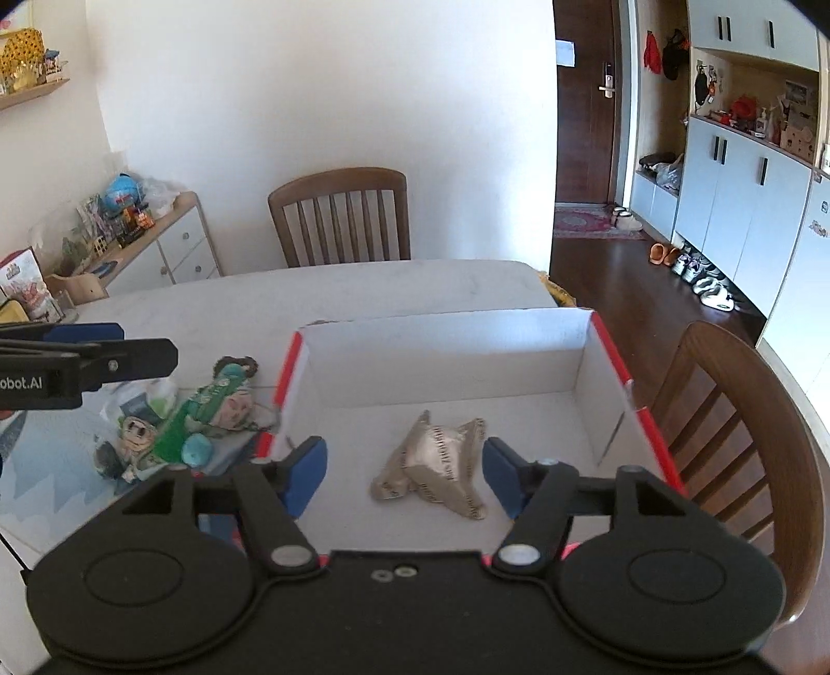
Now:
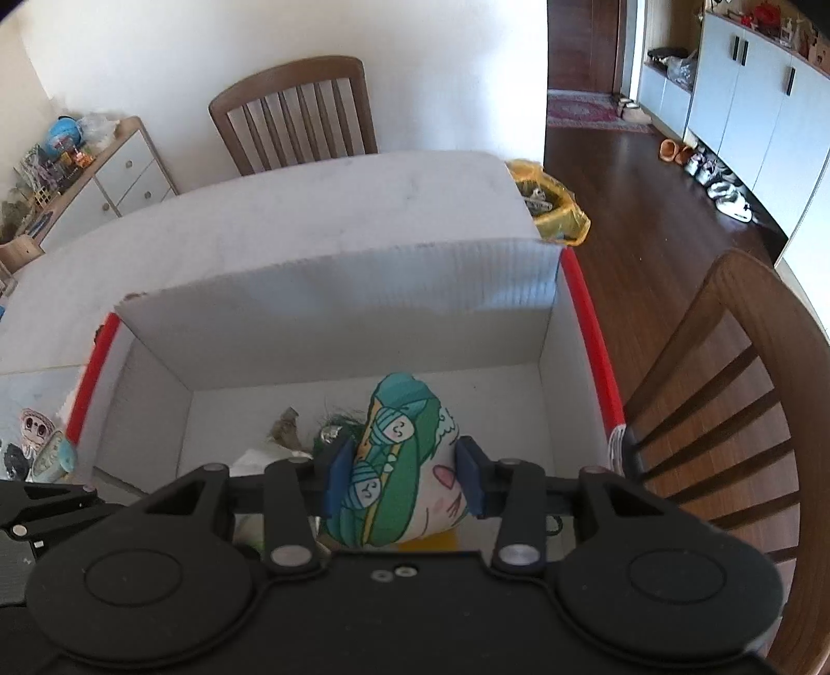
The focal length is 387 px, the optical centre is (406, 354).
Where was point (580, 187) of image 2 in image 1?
[580, 292]
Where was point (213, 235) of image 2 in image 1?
[314, 305]
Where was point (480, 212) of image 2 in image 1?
[521, 304]
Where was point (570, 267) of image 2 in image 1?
[598, 321]
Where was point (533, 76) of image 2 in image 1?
[543, 194]
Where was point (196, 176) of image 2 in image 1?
[241, 260]
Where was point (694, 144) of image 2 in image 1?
[680, 245]
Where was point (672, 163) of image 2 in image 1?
[661, 266]
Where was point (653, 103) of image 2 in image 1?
[644, 210]
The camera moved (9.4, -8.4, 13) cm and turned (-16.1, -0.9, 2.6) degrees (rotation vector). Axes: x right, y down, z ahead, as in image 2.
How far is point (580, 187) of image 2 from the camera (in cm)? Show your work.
In image 1: (580, 292)
Lens distortion: too large to triangulate
Estimated depth: about 156.3 cm
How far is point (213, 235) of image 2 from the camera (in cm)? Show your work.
In image 1: (314, 305)
Lens distortion: too large to triangulate
Estimated depth: about 40.8 cm
